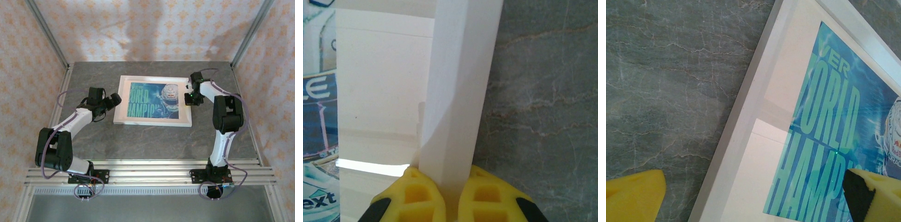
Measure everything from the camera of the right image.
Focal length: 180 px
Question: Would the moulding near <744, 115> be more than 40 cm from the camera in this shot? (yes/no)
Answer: No

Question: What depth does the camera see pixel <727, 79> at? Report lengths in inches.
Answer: The depth is 7.3 in.

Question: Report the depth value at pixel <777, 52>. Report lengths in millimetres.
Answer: Roughly 218 mm.

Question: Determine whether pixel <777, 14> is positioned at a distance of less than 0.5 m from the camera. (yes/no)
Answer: Yes

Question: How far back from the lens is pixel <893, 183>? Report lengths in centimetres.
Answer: Somewhere near 7.2 cm.

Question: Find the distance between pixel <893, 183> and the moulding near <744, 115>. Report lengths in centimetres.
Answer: Around 13.7 cm.

